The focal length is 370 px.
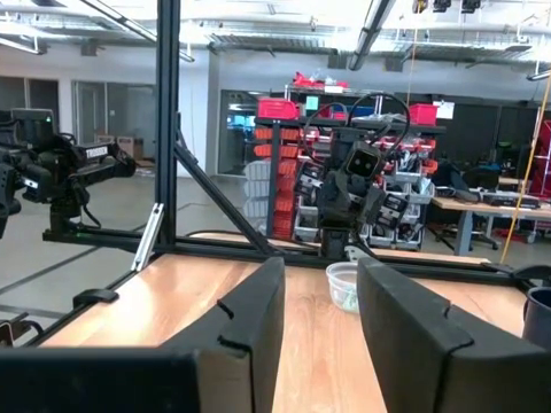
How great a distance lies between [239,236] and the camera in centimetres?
87.3

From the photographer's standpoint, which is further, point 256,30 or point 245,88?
point 245,88

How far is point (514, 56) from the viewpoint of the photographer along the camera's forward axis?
14.796 feet

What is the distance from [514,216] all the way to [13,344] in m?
2.290

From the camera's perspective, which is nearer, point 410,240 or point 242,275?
point 242,275

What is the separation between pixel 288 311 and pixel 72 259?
113.60 inches

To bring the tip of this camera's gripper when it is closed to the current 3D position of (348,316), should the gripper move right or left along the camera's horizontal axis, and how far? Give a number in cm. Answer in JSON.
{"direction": "right", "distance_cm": 9.7}

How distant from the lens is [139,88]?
203.11 inches

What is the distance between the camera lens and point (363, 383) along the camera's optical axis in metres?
0.400

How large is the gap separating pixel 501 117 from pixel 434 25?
4.114 ft

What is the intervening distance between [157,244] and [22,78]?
18.895ft

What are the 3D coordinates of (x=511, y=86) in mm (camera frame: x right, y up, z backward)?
(3011, 1531, -4638)

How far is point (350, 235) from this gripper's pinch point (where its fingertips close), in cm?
68.0

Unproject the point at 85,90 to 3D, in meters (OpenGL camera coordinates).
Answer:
(-2.642, 1.619, -5.185)

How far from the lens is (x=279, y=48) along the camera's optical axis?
16.346 ft

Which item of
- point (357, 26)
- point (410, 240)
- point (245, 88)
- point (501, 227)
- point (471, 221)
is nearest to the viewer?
point (410, 240)

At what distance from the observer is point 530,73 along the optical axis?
15.178 ft

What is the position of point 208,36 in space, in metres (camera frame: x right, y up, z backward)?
(-0.882, 2.238, -4.880)

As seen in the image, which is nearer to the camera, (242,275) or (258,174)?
(242,275)

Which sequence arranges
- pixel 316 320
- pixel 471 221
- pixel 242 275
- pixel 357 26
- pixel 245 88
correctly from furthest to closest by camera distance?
1. pixel 245 88
2. pixel 357 26
3. pixel 471 221
4. pixel 242 275
5. pixel 316 320

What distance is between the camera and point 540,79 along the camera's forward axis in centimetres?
461.2

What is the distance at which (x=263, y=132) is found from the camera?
106.62 inches

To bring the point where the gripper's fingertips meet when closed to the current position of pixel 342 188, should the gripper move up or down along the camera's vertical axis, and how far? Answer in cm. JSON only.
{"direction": "up", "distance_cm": 4.6}

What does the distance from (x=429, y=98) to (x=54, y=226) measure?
4847 millimetres

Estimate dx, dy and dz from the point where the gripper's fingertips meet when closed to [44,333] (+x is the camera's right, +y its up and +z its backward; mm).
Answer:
(-299, -138, -350)

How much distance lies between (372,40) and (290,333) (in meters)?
4.707

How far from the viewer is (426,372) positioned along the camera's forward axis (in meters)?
0.064
